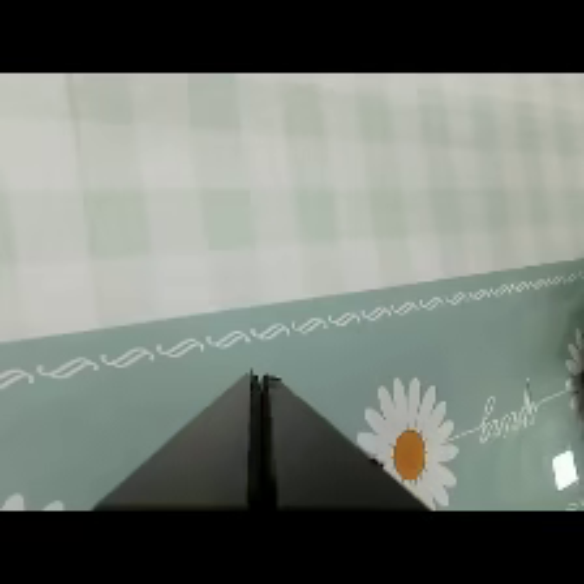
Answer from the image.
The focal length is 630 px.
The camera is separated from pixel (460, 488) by 20.3 in.
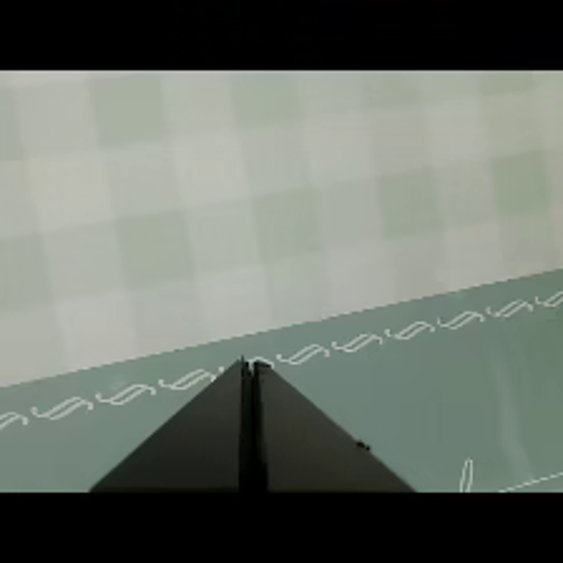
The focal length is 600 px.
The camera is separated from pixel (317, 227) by 13.9 in.
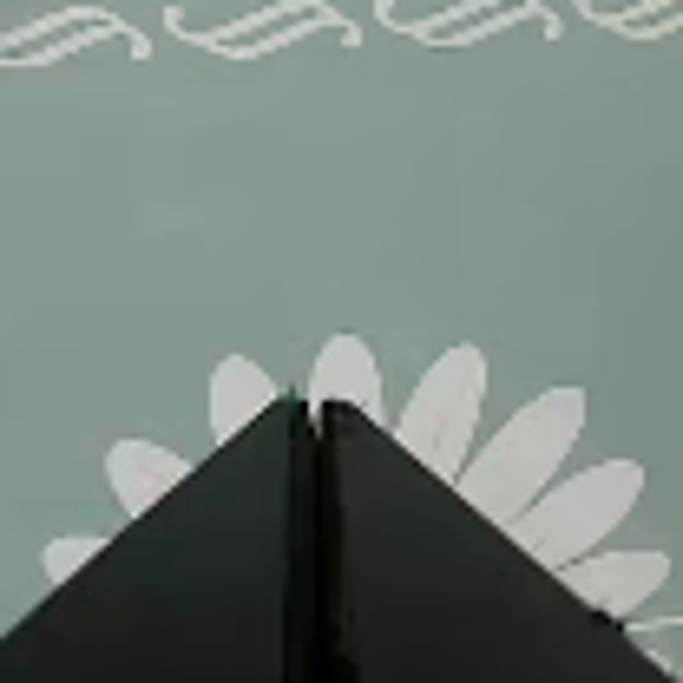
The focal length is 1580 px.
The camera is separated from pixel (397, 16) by 9.9 in.
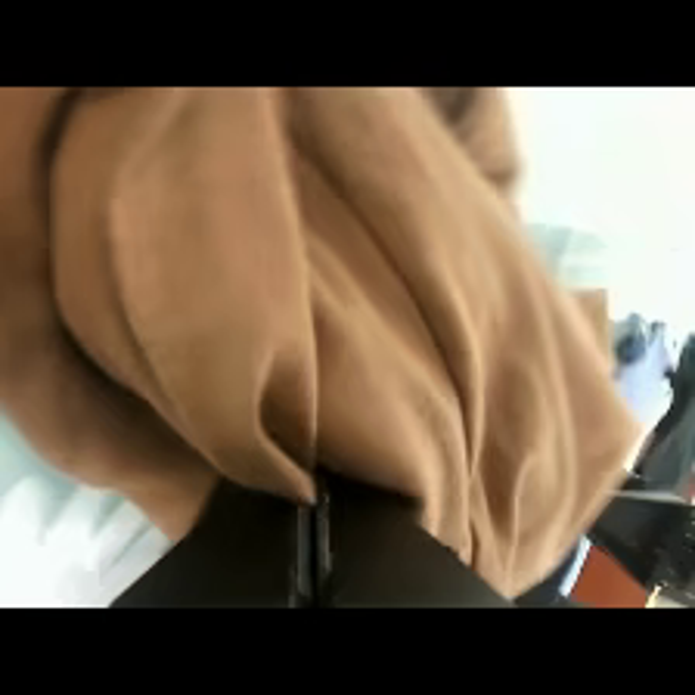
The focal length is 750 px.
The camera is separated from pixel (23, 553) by 7.2 in.
